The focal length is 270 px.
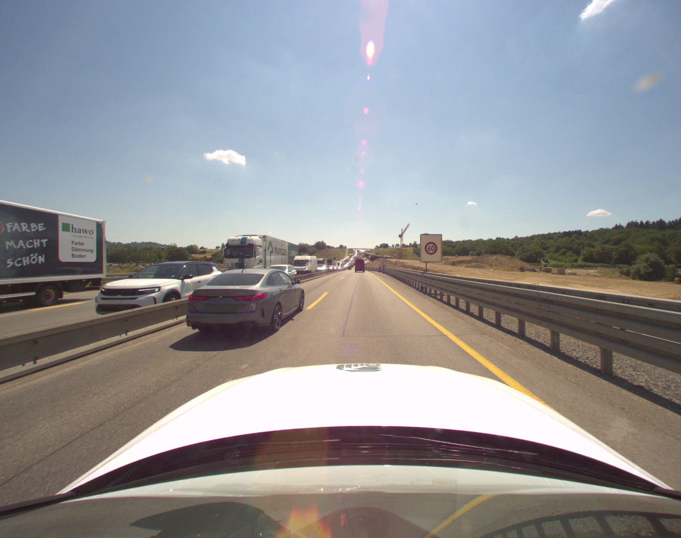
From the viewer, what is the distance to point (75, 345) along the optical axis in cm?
477

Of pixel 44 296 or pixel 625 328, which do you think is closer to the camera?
pixel 625 328

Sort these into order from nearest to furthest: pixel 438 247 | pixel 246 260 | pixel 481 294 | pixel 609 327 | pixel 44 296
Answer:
pixel 609 327, pixel 481 294, pixel 44 296, pixel 438 247, pixel 246 260

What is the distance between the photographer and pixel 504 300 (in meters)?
5.98

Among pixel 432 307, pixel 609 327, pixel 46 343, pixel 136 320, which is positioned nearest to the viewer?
pixel 609 327

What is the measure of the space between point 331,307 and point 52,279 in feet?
34.7

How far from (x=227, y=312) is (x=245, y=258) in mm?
18406

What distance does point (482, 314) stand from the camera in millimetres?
8182

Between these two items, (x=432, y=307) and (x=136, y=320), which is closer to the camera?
(x=136, y=320)

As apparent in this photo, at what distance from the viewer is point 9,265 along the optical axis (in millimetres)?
9457

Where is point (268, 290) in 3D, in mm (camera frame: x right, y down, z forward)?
(-1551, 465, 6083)

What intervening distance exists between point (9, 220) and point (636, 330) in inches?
619

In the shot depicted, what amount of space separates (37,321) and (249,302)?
24.9 feet

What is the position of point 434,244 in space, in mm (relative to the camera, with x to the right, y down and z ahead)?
(5452, -1416, 15467)

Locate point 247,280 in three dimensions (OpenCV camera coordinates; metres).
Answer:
(-1.82, 0.21, 5.55)

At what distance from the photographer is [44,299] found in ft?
35.3

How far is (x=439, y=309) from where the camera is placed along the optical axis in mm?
8895

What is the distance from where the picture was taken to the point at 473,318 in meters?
7.55

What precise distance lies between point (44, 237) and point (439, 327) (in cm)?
1404

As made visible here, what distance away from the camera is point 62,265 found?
1131 cm

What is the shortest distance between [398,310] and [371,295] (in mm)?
4192

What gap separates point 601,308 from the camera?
3.61 metres
